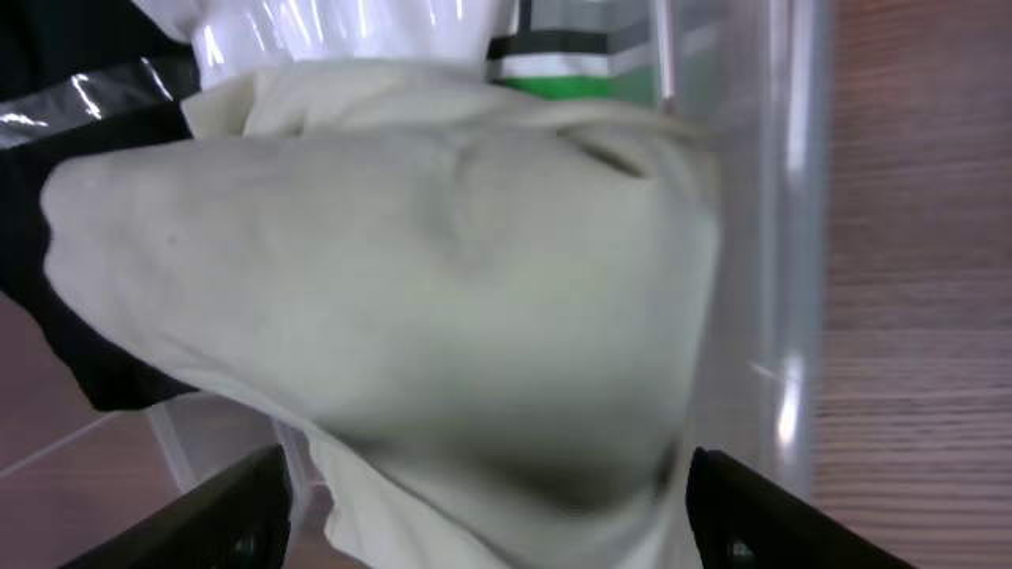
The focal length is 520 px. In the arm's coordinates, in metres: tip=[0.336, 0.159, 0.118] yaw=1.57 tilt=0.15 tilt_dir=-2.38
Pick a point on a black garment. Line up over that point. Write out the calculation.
Black garment: pixel (124, 384)
Where the gripper would land: (535, 268)
Offset right in the picture ~ -0.161 m
Offset up in the picture ~ -0.040 m
Picture right, in the arm's axes = (cos(yaw), sin(yaw)) = (cos(1.57), sin(1.57)) = (0.001, 1.000)
Picture up, in the arm's axes = (-sin(yaw), cos(yaw)) = (-1.000, 0.001)
Move = offset right * picture right + offset up * picture up = -0.161 * (0.001, 1.000) + (-0.040) * (-1.000, 0.001) = (0.040, -0.161) m
Goal = tip + move = (0.336, 0.159) + (0.040, -0.161) = (0.376, -0.002) m
Length of the move = sqrt(0.040**2 + (-0.161)**2) = 0.166 m
Lined up before moving (within 0.02 m)? 0.166 >= 0.02, so no
